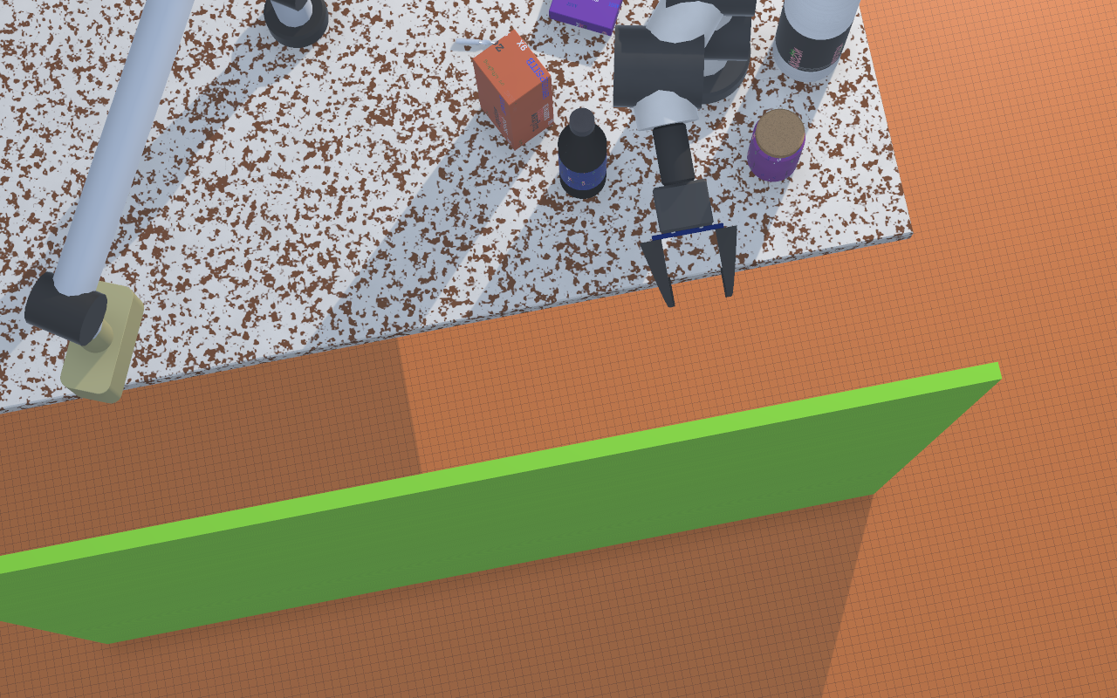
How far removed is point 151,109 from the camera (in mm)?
2094

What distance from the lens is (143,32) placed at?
207.2 cm

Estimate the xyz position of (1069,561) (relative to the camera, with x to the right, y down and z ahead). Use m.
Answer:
(0.835, 0.347, 3.207)

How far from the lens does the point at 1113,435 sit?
3.247 m

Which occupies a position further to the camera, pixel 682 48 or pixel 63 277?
pixel 682 48

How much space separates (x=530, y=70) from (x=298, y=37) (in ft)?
1.152

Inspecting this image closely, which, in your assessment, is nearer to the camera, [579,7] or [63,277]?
[63,277]

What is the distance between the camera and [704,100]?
8.252 feet

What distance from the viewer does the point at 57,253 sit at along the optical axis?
2.508m

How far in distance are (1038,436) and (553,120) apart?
1.166 m

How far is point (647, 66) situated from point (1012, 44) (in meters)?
1.298

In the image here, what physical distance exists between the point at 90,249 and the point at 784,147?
84.4 cm

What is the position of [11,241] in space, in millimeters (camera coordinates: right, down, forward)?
(-700, -138, 2512)

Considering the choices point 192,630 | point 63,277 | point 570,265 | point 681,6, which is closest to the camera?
point 63,277

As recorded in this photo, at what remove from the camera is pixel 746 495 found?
2.883 metres

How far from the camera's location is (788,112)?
241.1 cm

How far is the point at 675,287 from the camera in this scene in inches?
130.29
